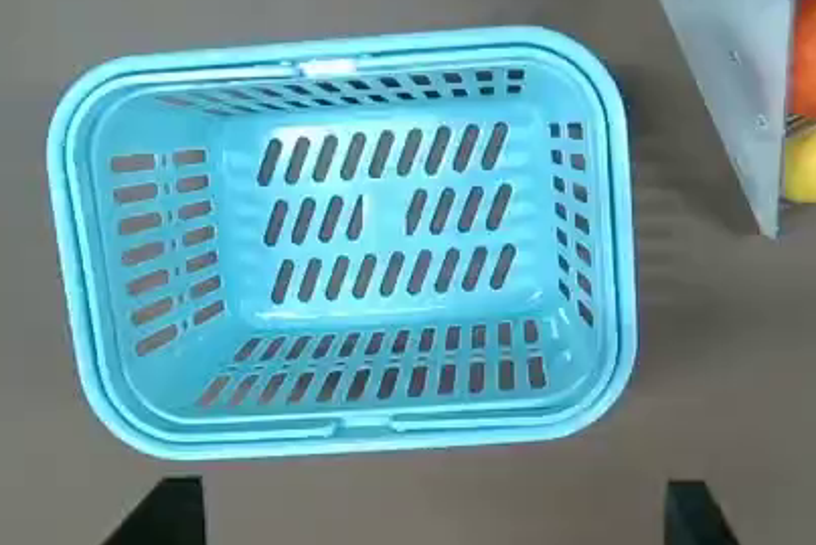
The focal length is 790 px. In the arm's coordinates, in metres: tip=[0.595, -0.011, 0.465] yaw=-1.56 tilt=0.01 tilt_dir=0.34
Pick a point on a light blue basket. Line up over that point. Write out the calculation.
Light blue basket: at (337, 55)
Going straight down, the gripper lands at: (482, 233)
Gap right in the picture ≈ -0.076 m
Gap up in the picture ≈ 0.117 m
Picture right, in the arm's axes = (cos(yaw), sin(yaw)) = (cos(-1.56), sin(-1.56)) = (0.011, -1.000)
Picture up, in the arm's axes = (-sin(yaw), cos(yaw)) = (1.000, 0.011)
Move = gap right * picture right + gap up * picture up = -0.076 * (0.011, -1.000) + 0.117 * (1.000, 0.011) = (0.116, 0.077) m
Target = tip + move = (0.595, -0.011) + (0.116, 0.077) = (0.711, 0.066) m
Length of the move = sqrt(0.116^2 + 0.077^2) = 0.139 m
Lined up before the move (within 0.02 m)? 0.139 >= 0.02, so no
